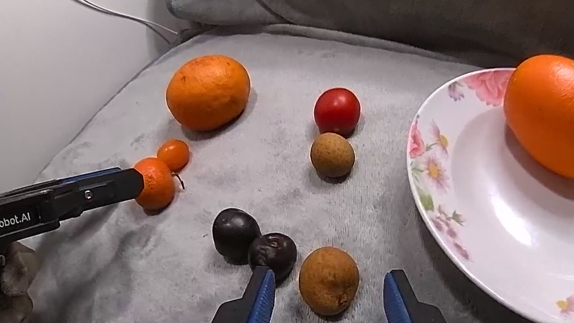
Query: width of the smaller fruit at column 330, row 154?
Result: ~2.6 cm
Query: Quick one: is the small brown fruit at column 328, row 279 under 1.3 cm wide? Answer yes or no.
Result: No
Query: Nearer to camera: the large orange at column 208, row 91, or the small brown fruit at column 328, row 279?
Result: The small brown fruit
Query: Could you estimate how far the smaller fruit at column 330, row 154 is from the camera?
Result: ~17.8 cm
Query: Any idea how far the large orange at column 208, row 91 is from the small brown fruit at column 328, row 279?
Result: ~17.0 cm
